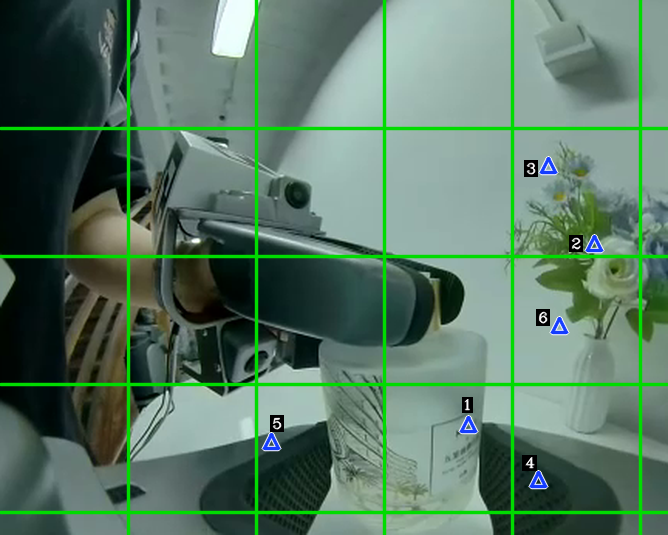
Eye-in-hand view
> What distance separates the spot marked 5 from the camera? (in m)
0.057 m
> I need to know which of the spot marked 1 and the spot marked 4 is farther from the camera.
the spot marked 1
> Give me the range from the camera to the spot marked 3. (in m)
0.264 m
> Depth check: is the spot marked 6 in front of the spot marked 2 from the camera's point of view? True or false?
false
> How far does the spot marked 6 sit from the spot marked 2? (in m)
0.189 m
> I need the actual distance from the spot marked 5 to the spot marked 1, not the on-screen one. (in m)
0.057 m
